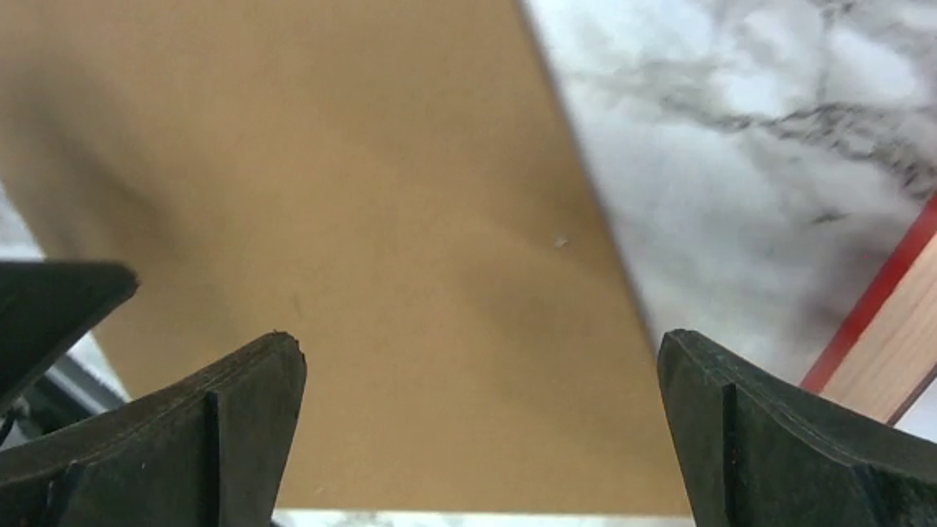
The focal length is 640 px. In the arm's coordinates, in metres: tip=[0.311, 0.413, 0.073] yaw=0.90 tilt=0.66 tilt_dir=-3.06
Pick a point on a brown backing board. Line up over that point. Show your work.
Brown backing board: pixel (264, 90)
Going straight down, the gripper lands at: (569, 265)
Error right in the image ≈ -0.112 m
Error up in the image ≈ 0.045 m
Image right, in the arm's axes = (cos(yaw), sin(yaw)) = (cos(0.90), sin(0.90)) = (0.622, 0.783)
Image up, in the arm's axes = (-sin(yaw), cos(yaw)) = (-0.783, 0.622)
Move = error right × image right + error up × image up = -0.112 × (0.622, 0.783) + 0.045 × (-0.783, 0.622) = (-0.105, -0.060) m
Goal = tip + move = (0.311, 0.413) + (-0.105, -0.060) = (0.206, 0.353) m
Distance to move = √((-0.105)² + (-0.060)²) = 0.121 m
Lined up before the move (within 0.02 m)? 0.121 ≥ 0.02, so no
